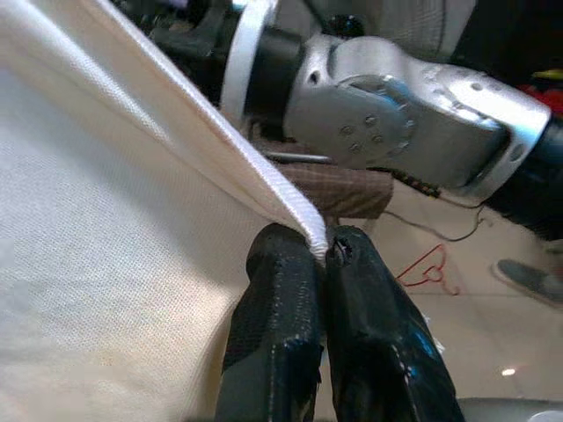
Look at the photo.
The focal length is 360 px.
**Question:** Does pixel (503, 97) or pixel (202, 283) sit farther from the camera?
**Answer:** pixel (503, 97)

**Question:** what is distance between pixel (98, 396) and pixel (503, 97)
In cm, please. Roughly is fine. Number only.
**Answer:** 21

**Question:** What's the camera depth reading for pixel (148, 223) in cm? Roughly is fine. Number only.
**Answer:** 11

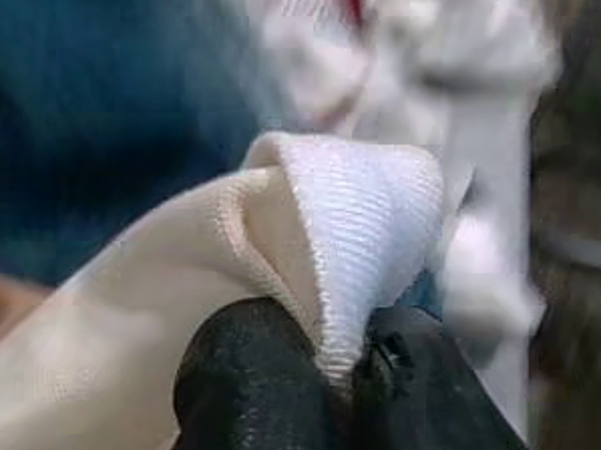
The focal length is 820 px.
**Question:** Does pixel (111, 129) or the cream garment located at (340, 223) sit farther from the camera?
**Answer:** pixel (111, 129)

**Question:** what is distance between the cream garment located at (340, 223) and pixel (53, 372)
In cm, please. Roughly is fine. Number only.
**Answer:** 5

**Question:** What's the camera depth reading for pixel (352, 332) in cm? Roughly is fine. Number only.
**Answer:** 8

